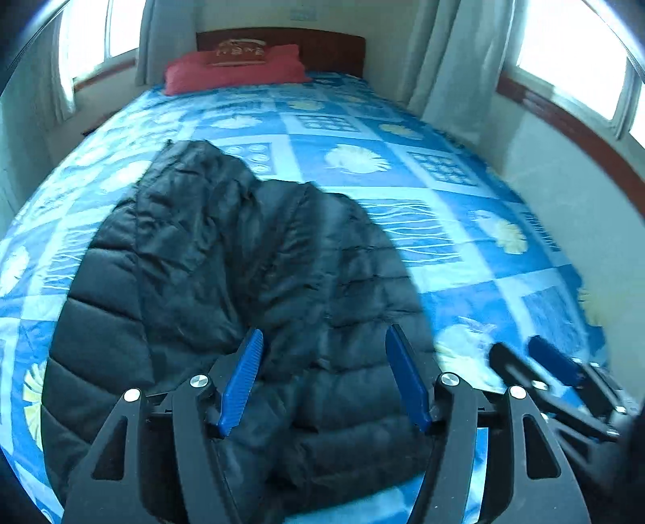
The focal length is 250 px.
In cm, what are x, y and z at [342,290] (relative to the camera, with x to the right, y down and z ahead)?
(1.5, 1.7, 20.2)

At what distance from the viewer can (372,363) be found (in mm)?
169

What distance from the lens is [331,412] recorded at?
0.146 metres

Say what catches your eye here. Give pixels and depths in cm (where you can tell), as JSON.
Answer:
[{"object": "red pillow", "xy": [237, 73], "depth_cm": 91.0}, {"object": "black quilted puffer jacket", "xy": [257, 290]}, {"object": "wooden headboard", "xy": [330, 48]}]

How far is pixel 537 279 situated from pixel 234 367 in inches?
19.26

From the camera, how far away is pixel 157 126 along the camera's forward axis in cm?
54.1

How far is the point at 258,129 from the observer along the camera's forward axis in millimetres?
523

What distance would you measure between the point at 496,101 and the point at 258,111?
2.398 ft

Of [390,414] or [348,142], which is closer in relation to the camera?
[390,414]

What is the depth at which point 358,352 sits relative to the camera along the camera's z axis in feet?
0.567

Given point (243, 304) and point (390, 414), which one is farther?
point (243, 304)

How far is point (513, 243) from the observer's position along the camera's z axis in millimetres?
378

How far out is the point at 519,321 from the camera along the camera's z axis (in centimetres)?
27.0

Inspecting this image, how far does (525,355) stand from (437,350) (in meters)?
0.153

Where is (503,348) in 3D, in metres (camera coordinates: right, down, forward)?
(0.107, 0.047, 0.114)

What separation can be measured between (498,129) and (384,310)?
733mm

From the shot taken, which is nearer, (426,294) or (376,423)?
(376,423)

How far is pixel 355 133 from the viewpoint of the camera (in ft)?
1.885
